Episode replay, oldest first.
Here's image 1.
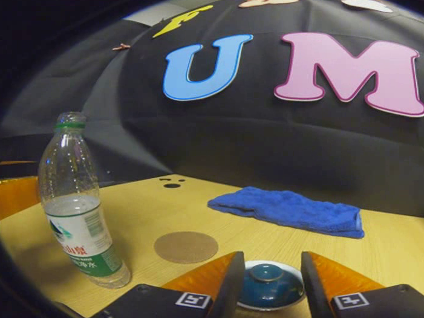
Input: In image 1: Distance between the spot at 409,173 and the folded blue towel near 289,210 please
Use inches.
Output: around 13.7 in
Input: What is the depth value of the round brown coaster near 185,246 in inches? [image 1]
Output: around 11.2 in
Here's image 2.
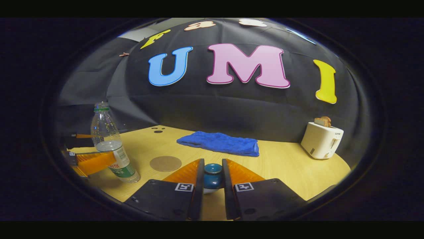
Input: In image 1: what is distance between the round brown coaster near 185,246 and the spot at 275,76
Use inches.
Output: around 20.0 in
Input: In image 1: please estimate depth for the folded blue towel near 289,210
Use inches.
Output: around 16.1 in
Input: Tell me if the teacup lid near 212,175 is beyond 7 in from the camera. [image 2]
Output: no
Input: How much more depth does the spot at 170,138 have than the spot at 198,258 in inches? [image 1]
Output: around 19.4 in
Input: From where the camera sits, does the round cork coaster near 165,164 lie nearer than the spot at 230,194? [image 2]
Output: no
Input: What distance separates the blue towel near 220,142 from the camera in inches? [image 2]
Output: around 18.6 in
